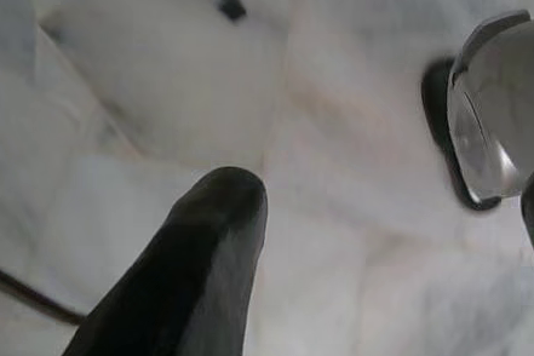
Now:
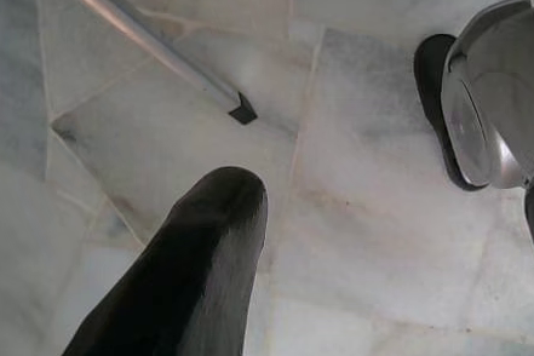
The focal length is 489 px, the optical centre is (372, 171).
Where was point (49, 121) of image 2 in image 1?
[36, 18]
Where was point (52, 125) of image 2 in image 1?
[40, 23]
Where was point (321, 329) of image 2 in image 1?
[313, 242]
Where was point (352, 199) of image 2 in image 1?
[345, 103]
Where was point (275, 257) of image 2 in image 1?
[266, 164]
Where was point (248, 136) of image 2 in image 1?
[238, 34]
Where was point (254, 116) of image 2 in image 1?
[243, 11]
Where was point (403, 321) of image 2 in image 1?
[396, 234]
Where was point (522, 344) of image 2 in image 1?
[519, 261]
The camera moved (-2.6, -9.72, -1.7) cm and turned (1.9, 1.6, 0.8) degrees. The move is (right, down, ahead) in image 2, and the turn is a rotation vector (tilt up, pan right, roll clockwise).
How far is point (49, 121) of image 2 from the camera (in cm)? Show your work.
Same point in image 1: (36, 18)
Lens distortion: too large to triangulate
Estimated depth: about 59.4 cm
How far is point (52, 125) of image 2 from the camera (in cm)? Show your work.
Same point in image 1: (40, 23)
Lens distortion: too large to triangulate
Estimated depth: about 59.5 cm
